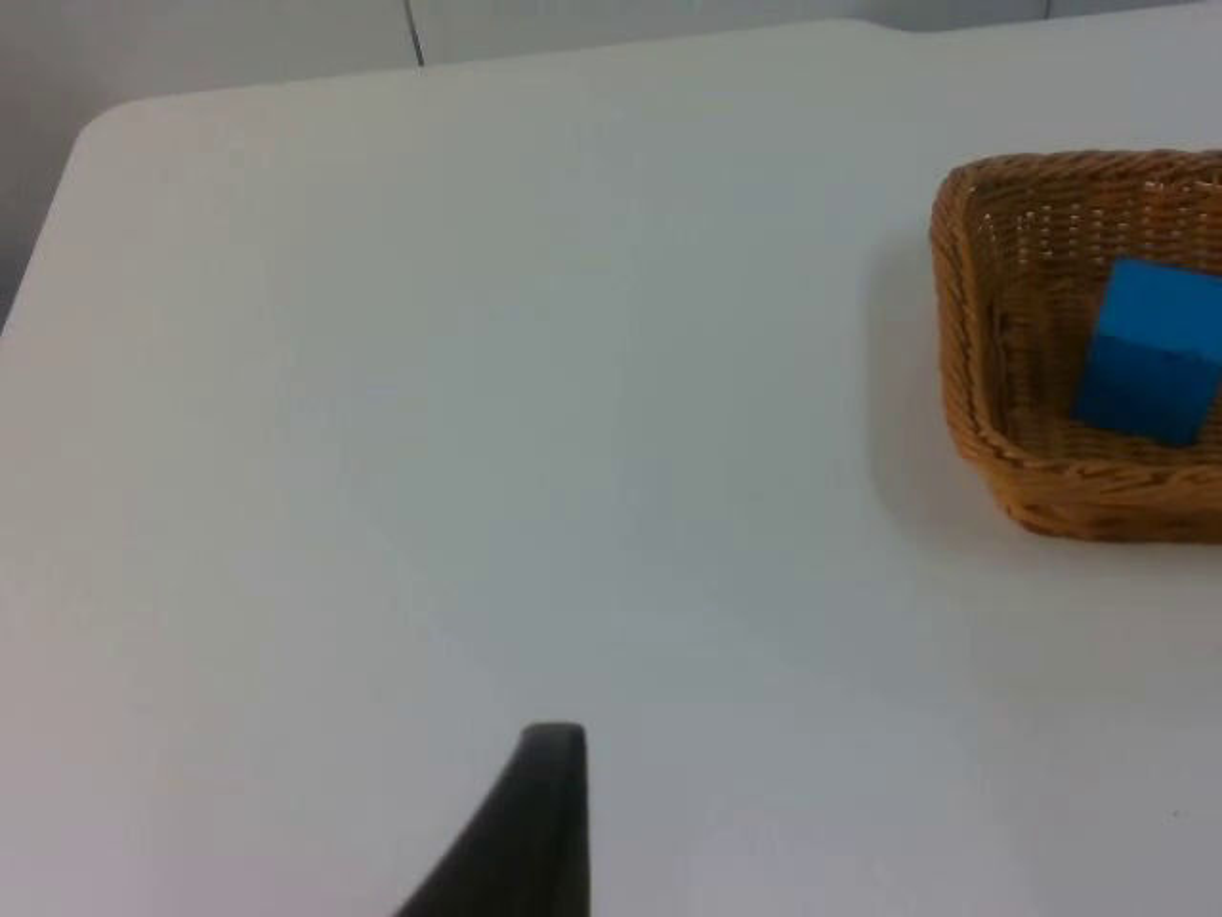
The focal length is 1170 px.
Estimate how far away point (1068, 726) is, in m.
0.423
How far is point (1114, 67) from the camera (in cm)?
68.2
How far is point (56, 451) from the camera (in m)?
0.552
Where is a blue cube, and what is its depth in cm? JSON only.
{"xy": [1152, 352], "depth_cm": 45.7}
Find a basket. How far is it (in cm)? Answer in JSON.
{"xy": [993, 440], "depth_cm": 42.9}
